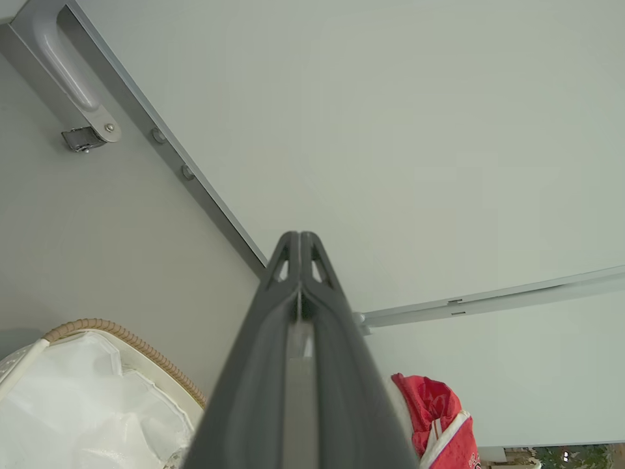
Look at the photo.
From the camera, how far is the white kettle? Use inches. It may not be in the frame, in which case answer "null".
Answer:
null
